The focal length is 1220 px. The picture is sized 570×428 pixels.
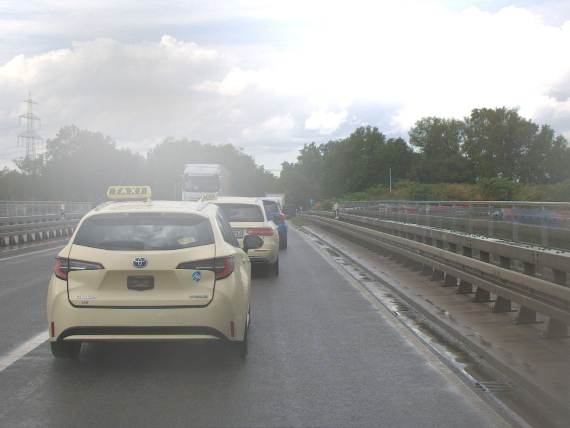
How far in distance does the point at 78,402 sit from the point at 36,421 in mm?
1712

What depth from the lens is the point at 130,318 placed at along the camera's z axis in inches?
389

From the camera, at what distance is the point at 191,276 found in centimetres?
996

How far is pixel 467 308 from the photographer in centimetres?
1531

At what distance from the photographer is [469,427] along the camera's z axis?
25.8 ft

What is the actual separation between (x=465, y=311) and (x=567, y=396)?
6.25m

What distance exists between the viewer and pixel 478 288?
1706 centimetres

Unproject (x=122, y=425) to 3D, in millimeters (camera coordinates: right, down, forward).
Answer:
(-1068, 1376, 7998)

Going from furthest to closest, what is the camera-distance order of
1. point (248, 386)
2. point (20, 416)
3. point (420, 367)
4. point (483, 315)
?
1. point (483, 315)
2. point (420, 367)
3. point (248, 386)
4. point (20, 416)

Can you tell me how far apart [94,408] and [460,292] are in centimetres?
983

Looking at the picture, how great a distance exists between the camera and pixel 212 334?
1000 cm

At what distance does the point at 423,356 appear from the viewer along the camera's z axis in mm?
11418

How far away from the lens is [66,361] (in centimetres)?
1039

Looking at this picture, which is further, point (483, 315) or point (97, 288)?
point (483, 315)

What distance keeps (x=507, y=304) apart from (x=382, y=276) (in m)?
8.09

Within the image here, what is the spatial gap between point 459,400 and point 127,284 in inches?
111

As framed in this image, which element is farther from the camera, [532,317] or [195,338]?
[532,317]

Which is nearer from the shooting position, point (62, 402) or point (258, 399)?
point (258, 399)

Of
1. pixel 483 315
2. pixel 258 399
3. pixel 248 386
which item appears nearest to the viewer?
pixel 258 399

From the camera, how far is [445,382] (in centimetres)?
1008

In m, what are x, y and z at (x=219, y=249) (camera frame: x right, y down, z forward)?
(-0.54, 0.30, 10.19)

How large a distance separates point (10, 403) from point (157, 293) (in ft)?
5.28

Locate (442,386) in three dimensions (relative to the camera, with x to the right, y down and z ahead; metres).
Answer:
(1.26, 1.36, 9.74)
